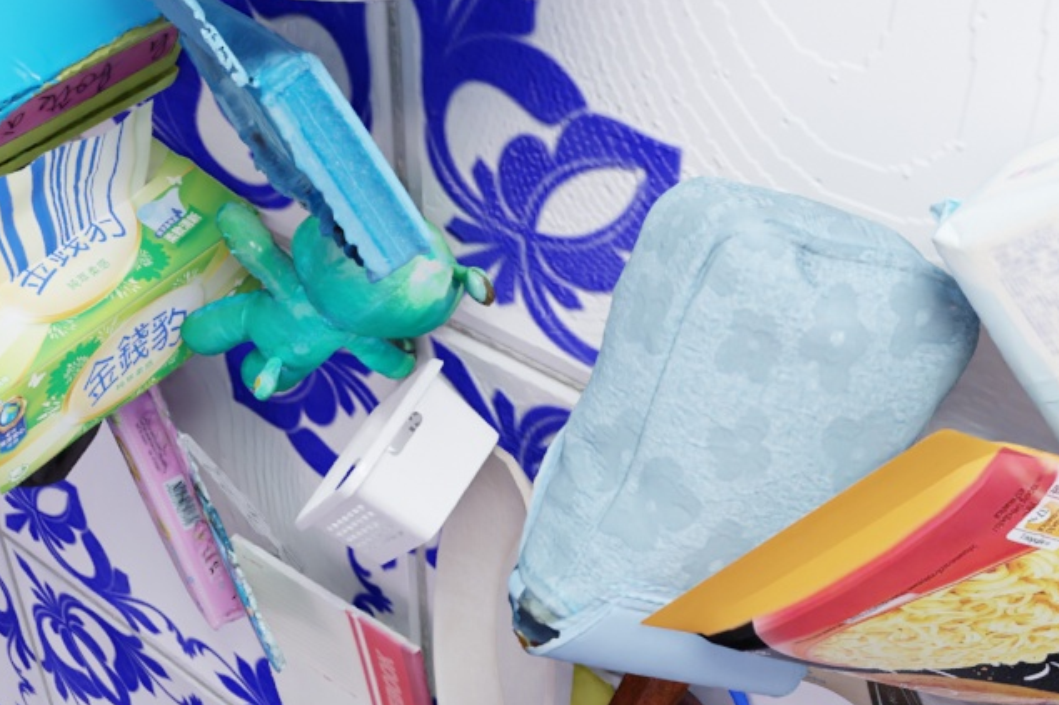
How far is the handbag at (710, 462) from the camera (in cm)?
55.7
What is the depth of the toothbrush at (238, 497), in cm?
91.6
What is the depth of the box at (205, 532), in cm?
95.3
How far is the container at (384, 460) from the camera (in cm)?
76.0
